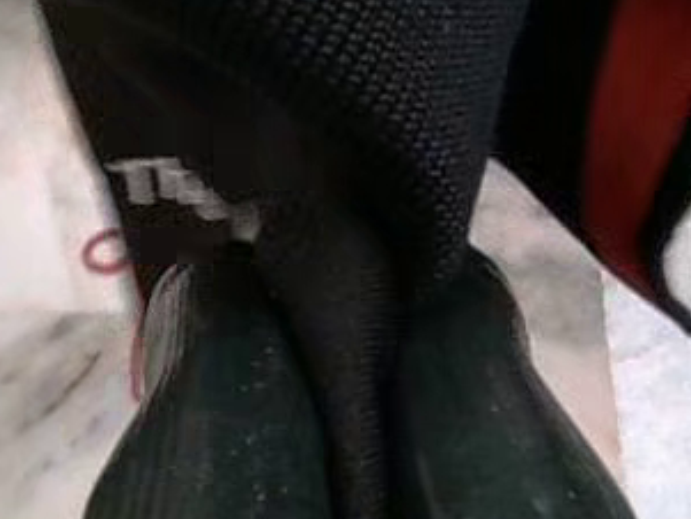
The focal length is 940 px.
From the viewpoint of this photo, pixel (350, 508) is 6.3 cm away.
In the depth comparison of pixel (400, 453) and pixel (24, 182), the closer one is pixel (400, 453).
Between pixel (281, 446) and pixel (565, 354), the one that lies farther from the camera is pixel (565, 354).
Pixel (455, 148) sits 6.7 cm from the camera.
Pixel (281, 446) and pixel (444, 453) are 1.1 cm apart.
